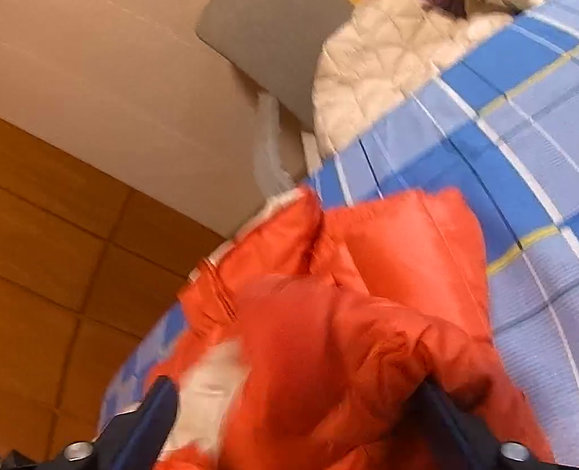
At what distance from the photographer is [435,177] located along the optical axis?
0.310 m

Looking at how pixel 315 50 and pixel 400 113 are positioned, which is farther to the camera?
pixel 315 50

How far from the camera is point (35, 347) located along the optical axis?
3.127 ft

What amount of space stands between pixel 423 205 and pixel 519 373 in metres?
0.126

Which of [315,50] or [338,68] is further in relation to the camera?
[315,50]

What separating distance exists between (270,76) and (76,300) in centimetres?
107.0

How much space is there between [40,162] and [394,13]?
5.181 ft

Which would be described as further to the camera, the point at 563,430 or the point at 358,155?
the point at 358,155

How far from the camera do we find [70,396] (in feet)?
3.113

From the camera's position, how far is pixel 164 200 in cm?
173.5

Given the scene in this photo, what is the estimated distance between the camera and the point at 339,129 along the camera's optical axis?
701 millimetres

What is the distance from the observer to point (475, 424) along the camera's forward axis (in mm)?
66

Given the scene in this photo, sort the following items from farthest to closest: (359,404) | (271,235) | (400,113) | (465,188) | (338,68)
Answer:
(338,68) > (400,113) > (271,235) > (465,188) > (359,404)

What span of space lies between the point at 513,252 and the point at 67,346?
1342 millimetres

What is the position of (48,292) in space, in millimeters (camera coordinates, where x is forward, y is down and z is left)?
(1094, 182, 931)

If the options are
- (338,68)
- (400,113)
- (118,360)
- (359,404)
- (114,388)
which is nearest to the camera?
(359,404)

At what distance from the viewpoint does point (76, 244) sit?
1.285 metres

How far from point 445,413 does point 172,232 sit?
1.736 m

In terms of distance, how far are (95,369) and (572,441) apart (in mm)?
1350

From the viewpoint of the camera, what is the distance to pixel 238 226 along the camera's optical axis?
1.871m

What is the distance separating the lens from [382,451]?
0.103 m

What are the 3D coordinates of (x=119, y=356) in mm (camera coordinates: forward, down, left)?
(1165, 443, 663)

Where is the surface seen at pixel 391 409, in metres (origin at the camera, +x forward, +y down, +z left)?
(0.093, 0.052, -0.031)
